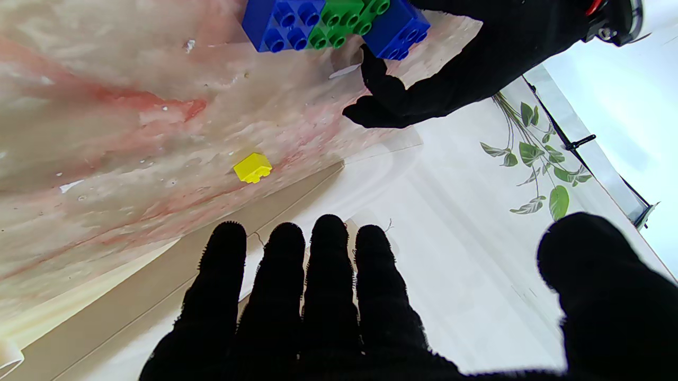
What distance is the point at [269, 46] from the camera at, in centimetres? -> Approximately 15.0 cm.
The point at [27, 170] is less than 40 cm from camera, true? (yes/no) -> Yes
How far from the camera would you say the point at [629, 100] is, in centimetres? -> 93.2 cm or so.
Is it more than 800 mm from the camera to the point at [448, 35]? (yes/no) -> No
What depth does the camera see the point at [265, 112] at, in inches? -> About 10.1 in.
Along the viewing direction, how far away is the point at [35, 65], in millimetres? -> Its depth is about 116 mm.
